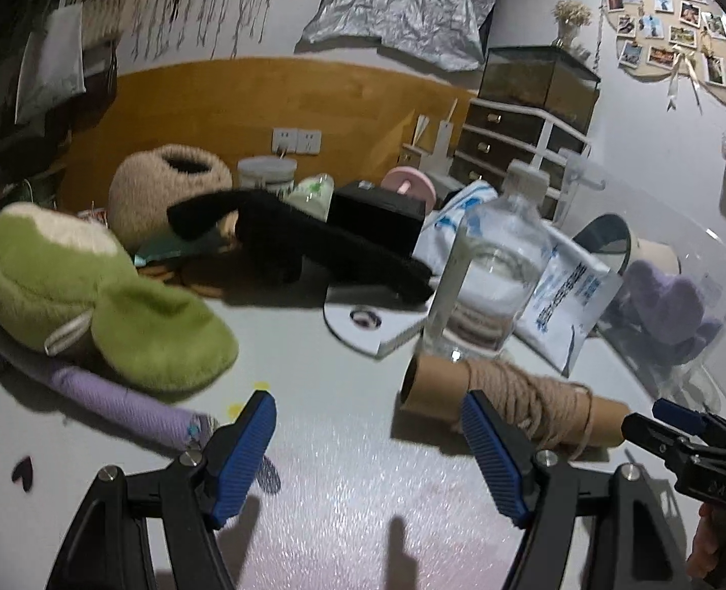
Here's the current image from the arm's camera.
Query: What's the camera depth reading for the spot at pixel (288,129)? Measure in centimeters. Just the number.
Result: 95.9
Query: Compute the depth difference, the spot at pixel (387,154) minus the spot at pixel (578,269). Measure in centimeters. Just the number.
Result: 74.3
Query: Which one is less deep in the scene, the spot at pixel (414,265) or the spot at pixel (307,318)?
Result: spot at pixel (307,318)
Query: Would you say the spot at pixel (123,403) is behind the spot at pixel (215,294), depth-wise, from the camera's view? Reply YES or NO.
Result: NO
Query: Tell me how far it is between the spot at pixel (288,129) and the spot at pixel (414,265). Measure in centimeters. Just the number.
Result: 89.0
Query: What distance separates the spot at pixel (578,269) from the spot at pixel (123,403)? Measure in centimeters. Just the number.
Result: 48.6
